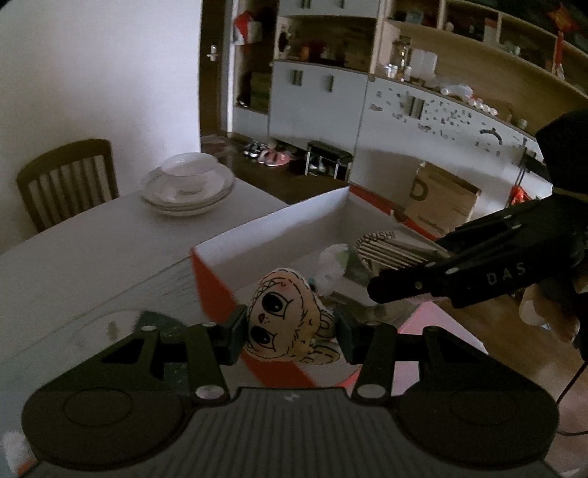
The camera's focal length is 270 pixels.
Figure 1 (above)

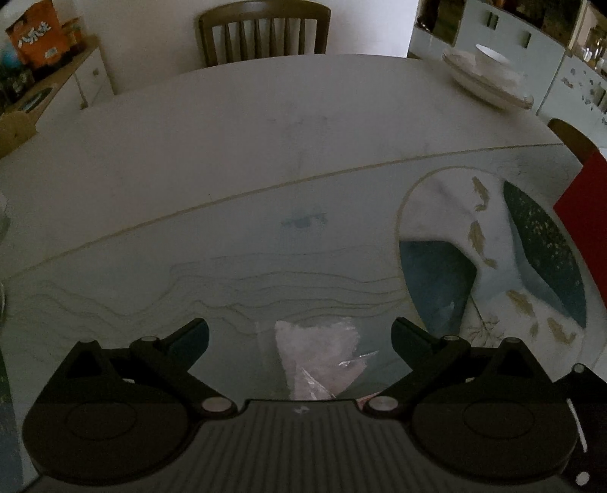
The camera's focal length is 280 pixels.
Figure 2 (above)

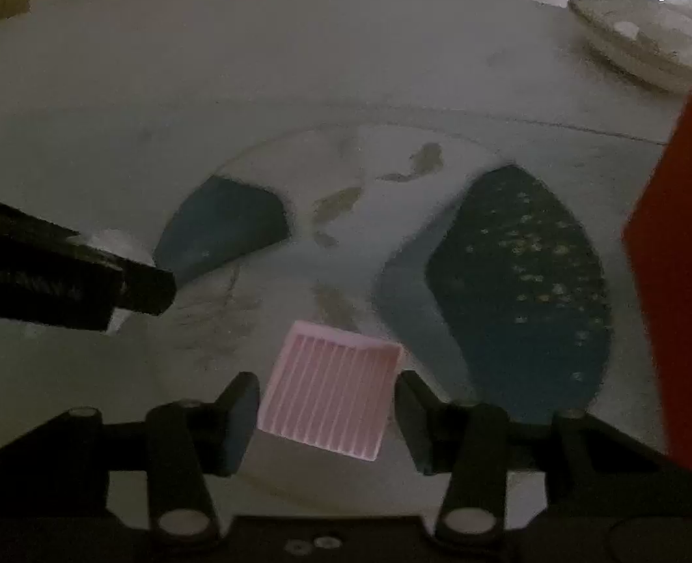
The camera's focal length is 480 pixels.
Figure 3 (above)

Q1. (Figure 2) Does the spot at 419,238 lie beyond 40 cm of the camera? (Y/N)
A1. N

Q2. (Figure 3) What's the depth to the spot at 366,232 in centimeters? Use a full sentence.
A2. Along the camera's viewing axis, the spot at 366,232 is 26.0 cm out.

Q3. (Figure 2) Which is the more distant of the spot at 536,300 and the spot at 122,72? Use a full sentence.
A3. Of the spot at 536,300 and the spot at 122,72, the more distant from the viewpoint is the spot at 122,72.

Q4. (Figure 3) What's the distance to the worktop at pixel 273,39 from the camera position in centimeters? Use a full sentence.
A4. The estimated depth of the worktop at pixel 273,39 from the camera is 40.8 cm.

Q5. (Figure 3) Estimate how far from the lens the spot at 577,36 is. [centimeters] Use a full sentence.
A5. The spot at 577,36 has a depth from the camera of 44.2 cm.

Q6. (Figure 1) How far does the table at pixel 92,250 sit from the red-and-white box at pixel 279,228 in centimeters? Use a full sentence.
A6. Measured point to point, the red-and-white box at pixel 279,228 and the table at pixel 92,250 are 35.6 cm apart.

